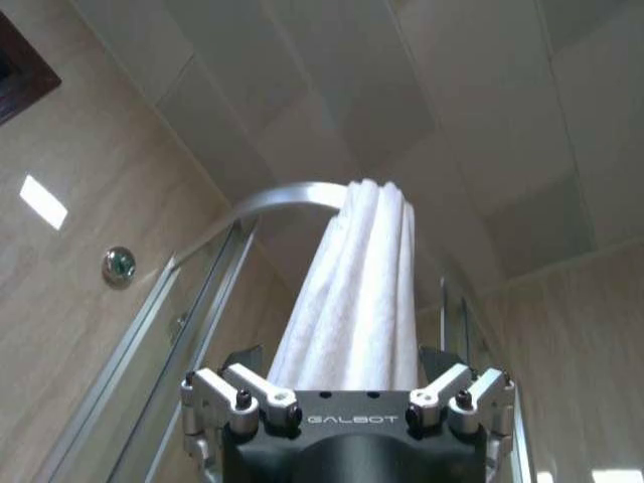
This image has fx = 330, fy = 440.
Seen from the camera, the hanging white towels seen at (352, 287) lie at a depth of 57 cm.
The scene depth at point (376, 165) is 118 cm.
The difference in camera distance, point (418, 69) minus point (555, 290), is -21 cm.
